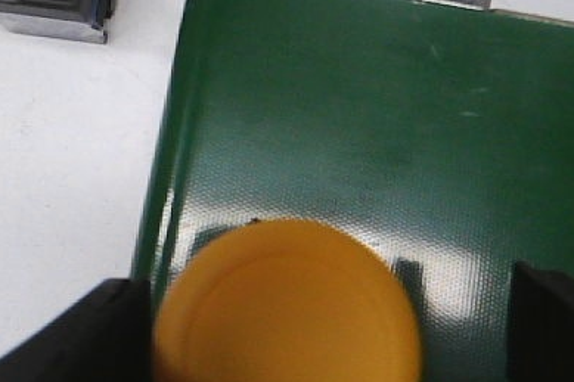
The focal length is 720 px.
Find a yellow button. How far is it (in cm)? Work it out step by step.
Pixel: (287, 334)
Edge pixels: (155, 359), (419, 359)
Apparent size = 419 − 155 = 264 px
Actual size ≈ 4.2 cm
Depth = focal length × actual size / apparent size = 720 × 4.2 / 264 = 11.5 cm
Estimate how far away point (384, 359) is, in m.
0.115
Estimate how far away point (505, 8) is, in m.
0.263
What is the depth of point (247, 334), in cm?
11.5
